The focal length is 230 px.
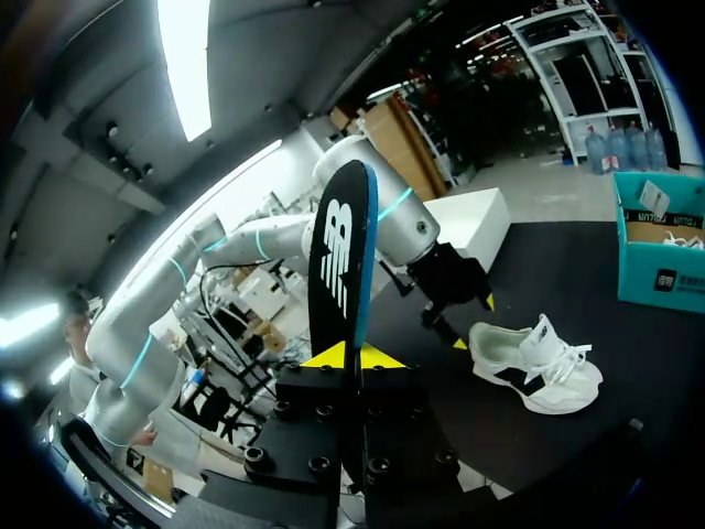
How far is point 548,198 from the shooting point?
168.0 centimetres

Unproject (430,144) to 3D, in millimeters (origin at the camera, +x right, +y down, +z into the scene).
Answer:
(1163, -1770, 3150)

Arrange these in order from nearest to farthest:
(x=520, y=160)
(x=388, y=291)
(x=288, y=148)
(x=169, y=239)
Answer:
(x=388, y=291) → (x=520, y=160) → (x=169, y=239) → (x=288, y=148)

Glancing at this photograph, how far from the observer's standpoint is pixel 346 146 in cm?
29.1

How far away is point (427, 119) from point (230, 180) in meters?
3.787

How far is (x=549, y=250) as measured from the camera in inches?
19.18

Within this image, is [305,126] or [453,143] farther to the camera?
[305,126]

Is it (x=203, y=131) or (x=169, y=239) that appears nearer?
(x=203, y=131)

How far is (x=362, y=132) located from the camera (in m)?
4.187

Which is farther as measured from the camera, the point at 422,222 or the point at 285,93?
the point at 285,93

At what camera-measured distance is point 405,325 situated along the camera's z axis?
2.187 ft

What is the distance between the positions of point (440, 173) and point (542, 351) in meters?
3.625

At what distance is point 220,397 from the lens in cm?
159.5

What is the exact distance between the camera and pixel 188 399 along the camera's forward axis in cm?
124.3

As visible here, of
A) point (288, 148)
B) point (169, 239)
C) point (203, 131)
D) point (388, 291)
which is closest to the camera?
point (388, 291)

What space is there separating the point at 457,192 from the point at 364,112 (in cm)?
243.8

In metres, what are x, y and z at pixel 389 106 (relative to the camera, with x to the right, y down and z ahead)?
(0.518, -2.277, 2.896)

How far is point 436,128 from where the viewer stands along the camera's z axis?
299.3 centimetres

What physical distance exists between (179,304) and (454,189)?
3801mm

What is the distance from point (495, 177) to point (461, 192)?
579 mm

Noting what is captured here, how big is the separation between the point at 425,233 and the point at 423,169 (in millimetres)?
3422

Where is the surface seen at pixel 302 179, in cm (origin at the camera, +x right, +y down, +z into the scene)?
(-111.5, -173.4, 471.3)

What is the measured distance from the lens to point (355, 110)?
4.274 metres
